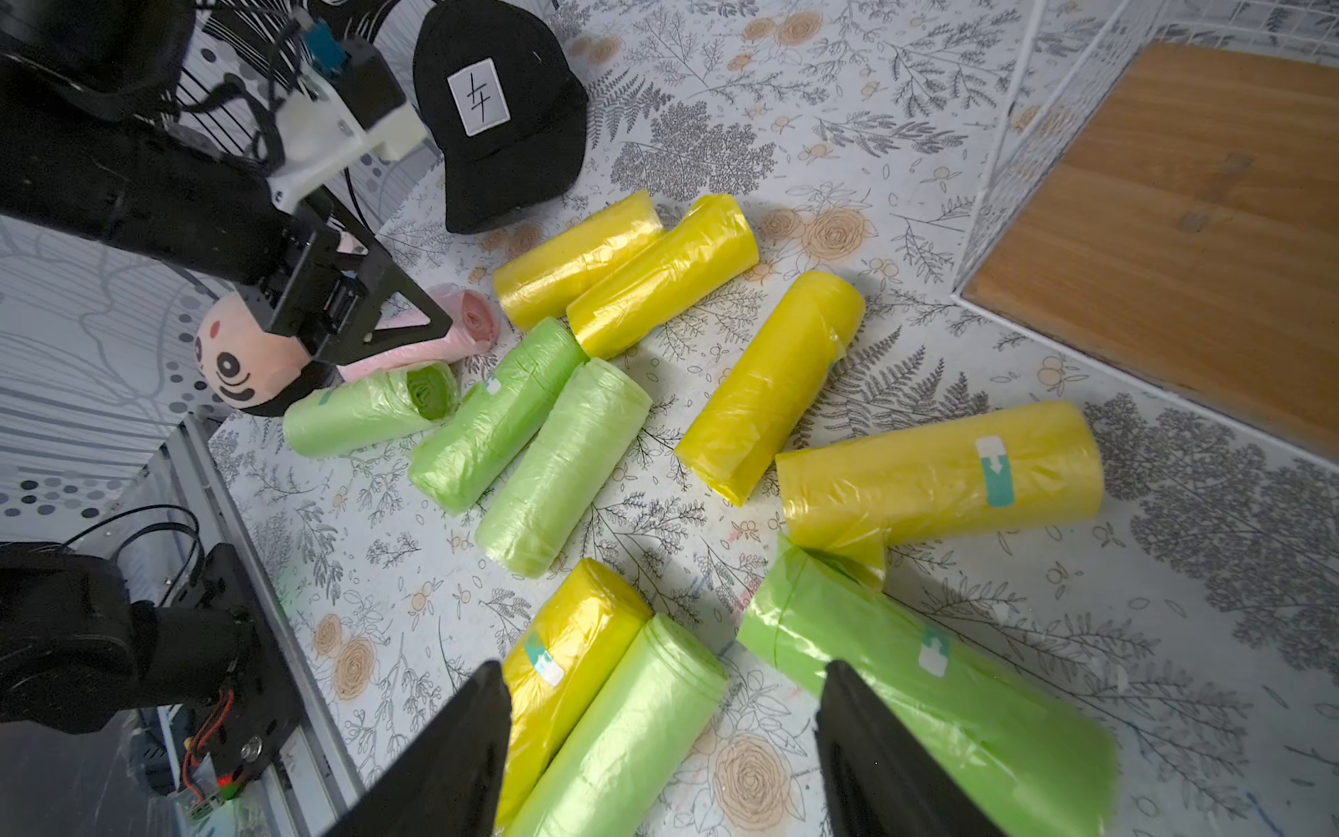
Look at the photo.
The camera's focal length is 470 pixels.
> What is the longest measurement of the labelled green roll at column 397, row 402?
150 millimeters
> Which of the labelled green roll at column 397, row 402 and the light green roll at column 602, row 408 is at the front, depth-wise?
the light green roll
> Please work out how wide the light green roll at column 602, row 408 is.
50 millimeters
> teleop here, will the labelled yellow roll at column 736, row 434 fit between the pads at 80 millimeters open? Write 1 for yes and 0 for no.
1
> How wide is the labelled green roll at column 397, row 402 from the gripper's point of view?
49 millimeters
